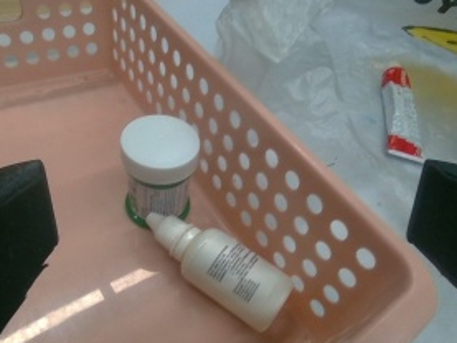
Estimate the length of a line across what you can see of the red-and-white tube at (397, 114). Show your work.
True span ~ 2.7 cm
Edge pixels: (385, 116), (416, 113)
Apparent span = sqrt((416 - 385)**2 + (116 - 113)**2) = 31 px
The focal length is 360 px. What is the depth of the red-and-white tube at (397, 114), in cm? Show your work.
Depth = focal length * true span / apparent span = 360 * 2.7 / 31 = 31.4 cm
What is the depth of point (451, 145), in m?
0.309
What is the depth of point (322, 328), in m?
0.174
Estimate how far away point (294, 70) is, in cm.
33.6
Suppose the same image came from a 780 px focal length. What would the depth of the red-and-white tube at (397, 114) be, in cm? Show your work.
Depth = focal length * true span / apparent span = 780 * 2.7 / 31 = 67.9 cm
